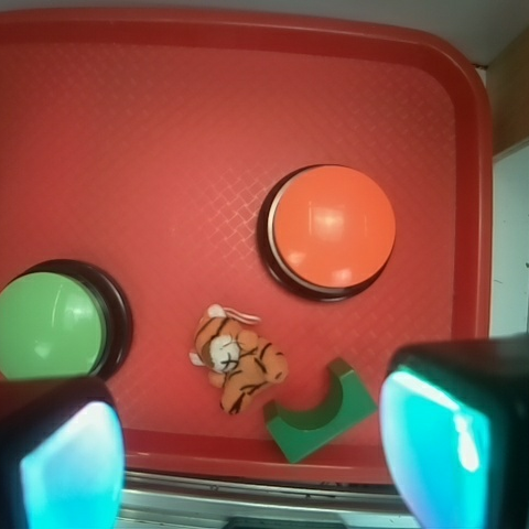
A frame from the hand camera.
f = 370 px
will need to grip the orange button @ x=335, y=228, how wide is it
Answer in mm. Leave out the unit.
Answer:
73
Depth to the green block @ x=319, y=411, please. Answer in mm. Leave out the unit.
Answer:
226
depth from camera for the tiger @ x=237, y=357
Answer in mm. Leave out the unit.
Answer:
210
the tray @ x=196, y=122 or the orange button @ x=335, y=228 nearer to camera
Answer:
orange button
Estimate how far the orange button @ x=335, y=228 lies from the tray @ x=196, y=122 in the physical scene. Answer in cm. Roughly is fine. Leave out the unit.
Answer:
12
